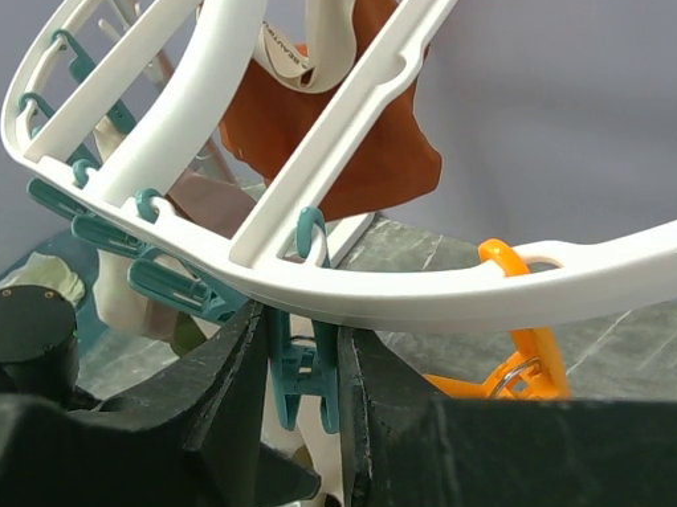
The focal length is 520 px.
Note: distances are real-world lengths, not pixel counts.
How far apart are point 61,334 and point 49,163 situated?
4.26 inches

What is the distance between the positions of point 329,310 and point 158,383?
0.05 m

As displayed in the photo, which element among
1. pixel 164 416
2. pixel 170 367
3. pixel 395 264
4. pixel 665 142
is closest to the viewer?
pixel 164 416

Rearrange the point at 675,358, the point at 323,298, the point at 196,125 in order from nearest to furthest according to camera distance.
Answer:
the point at 323,298, the point at 196,125, the point at 675,358

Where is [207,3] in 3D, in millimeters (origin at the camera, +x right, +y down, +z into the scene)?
(-49, -93, 189)

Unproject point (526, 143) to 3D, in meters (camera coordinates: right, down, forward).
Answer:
(0.184, -0.108, 0.514)

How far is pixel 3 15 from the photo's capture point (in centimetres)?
71.6

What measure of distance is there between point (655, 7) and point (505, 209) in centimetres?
26.1

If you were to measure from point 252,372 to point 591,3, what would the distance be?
1.336ft

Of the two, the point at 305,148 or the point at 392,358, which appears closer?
the point at 392,358

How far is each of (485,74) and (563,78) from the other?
0.07 meters

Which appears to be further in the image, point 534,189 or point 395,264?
point 395,264

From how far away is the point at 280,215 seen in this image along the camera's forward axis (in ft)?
0.44

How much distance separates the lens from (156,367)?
0.68m

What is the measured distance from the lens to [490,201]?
0.60 metres

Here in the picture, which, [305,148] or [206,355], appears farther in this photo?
[305,148]

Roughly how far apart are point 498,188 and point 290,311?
49.6 cm

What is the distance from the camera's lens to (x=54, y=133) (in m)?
0.21

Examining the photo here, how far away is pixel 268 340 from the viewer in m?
0.14

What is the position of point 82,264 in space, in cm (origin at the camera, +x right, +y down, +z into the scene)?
(-42.6, 1.8, 85.1)

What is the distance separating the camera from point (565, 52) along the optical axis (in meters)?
0.43

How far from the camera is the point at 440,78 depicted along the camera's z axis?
517 mm

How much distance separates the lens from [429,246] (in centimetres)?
68.5
